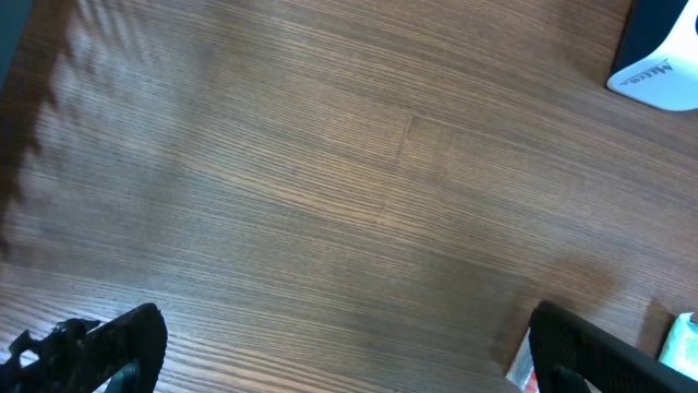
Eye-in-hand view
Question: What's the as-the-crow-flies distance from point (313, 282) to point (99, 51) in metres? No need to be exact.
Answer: approximately 0.24 m

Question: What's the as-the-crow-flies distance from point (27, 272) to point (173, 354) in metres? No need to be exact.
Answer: approximately 0.12 m

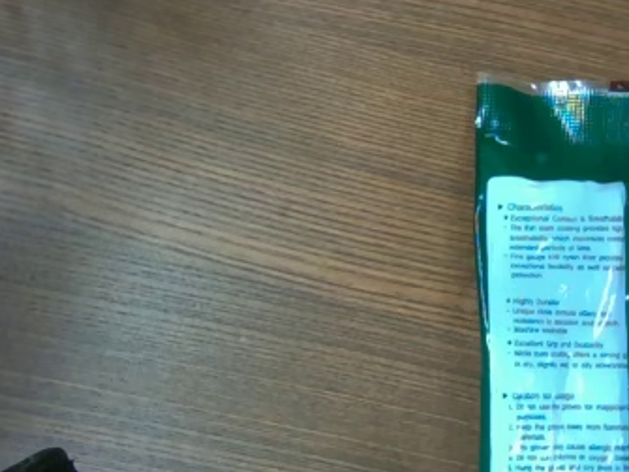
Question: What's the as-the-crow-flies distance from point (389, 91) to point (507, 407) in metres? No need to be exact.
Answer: approximately 0.13 m

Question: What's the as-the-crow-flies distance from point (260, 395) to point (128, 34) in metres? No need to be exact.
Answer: approximately 0.15 m

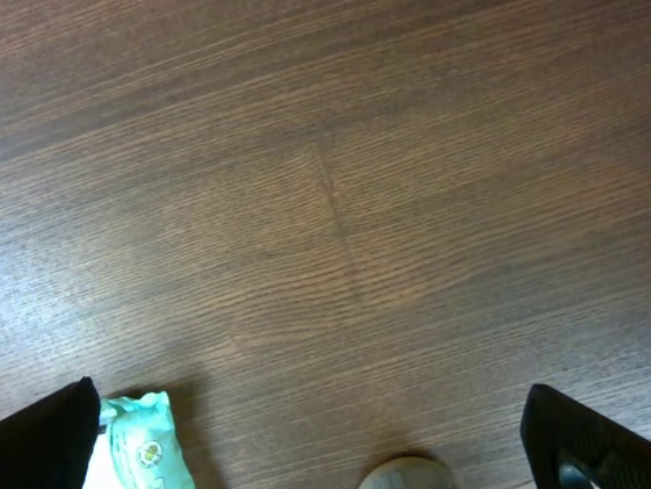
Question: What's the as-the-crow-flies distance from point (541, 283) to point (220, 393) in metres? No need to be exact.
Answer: approximately 0.19 m

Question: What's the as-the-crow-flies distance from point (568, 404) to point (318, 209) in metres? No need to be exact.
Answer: approximately 0.18 m

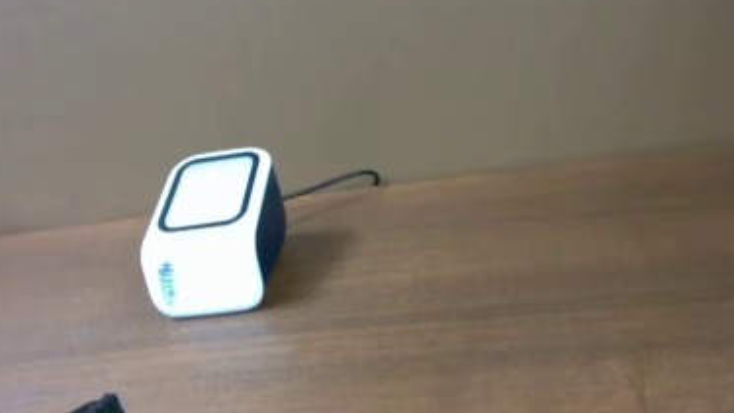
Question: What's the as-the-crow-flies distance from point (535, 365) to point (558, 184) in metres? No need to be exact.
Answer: approximately 0.24 m

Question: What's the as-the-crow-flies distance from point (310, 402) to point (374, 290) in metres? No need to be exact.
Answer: approximately 0.11 m

